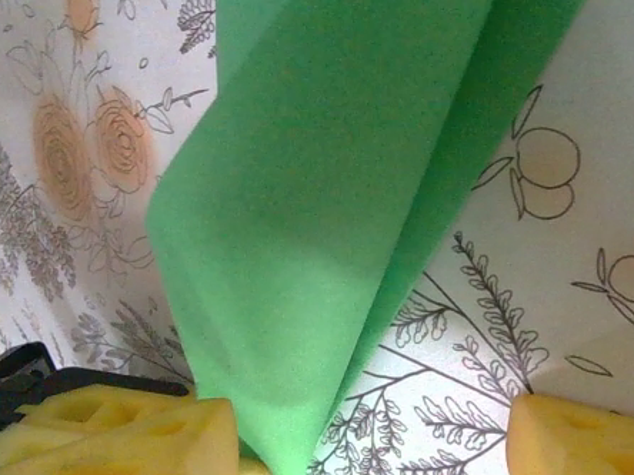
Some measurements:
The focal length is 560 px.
depth from camera for the point at 557,224
roughly 7.8 centimeters
Using depth, how far is the point at 397,270 from the point at 416,307?
roughly 0.9 centimeters
How far is it from the point at 143,42 over to the point at 557,224?
roughly 10.8 centimeters
